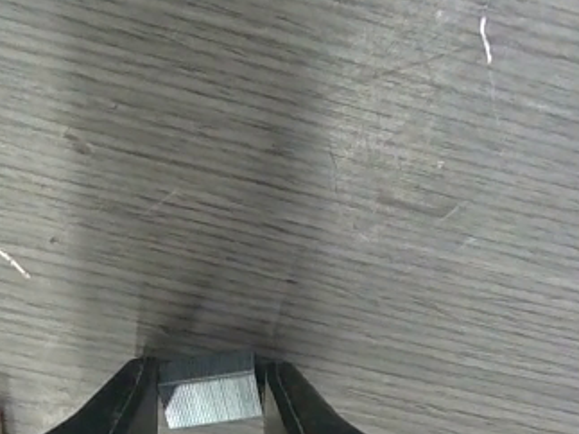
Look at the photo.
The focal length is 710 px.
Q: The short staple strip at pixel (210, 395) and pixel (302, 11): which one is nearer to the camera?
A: pixel (302, 11)
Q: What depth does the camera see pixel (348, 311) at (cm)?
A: 14.4 centimeters
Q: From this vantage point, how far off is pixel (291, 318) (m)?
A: 0.144 meters
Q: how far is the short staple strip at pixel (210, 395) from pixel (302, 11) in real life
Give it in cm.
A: 7.7 centimeters
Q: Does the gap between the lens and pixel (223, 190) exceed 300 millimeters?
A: no
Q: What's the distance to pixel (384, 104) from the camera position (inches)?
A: 5.0 inches
